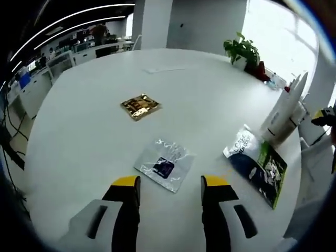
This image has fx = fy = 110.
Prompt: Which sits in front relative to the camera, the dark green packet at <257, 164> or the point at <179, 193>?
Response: The point at <179, 193>

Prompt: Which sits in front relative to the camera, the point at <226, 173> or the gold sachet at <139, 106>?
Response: The point at <226, 173>

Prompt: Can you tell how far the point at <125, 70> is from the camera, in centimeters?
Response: Roughly 35.4cm

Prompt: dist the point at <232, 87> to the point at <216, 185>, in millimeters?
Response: Roughly 397mm

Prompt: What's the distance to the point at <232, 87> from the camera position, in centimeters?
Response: Roughly 36.2cm

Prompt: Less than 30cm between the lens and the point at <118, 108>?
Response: Yes

